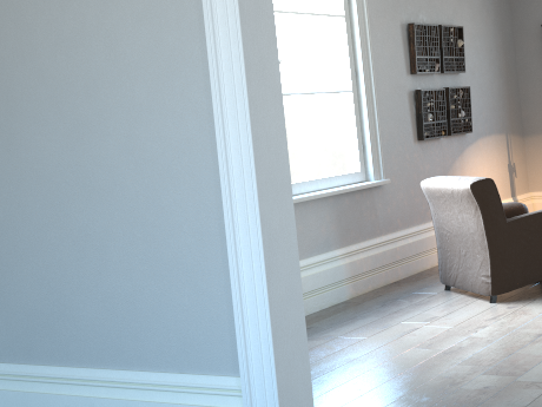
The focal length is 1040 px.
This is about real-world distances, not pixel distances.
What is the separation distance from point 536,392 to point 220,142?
186 centimetres

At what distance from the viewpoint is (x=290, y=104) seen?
28.3 m

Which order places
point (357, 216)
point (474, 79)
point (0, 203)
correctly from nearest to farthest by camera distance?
point (0, 203) < point (357, 216) < point (474, 79)

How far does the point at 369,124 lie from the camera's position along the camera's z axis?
7818 mm

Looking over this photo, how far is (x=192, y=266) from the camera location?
3.85 metres

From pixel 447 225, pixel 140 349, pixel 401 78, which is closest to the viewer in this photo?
pixel 140 349

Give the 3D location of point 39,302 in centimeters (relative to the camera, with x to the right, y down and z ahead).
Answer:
(-95, 40, 431)

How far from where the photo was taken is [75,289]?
4.19 m

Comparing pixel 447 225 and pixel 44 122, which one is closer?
pixel 44 122

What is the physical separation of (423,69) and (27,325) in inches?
199

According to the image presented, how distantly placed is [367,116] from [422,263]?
1355 mm

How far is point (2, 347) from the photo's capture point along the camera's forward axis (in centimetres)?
446

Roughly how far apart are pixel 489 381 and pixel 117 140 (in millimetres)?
2041

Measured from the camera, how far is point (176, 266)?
389 cm

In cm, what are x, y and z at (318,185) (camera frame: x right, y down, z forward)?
(33, -13, 727)

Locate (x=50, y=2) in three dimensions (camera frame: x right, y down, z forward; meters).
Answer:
(-0.88, -0.80, 4.10)

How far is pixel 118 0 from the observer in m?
3.91

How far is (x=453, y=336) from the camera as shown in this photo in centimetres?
580

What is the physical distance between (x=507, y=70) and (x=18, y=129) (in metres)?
6.96

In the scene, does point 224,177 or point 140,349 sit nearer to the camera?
point 224,177

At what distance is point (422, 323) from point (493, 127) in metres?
4.09

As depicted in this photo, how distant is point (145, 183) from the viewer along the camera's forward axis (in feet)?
12.9

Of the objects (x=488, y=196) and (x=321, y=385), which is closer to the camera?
(x=321, y=385)
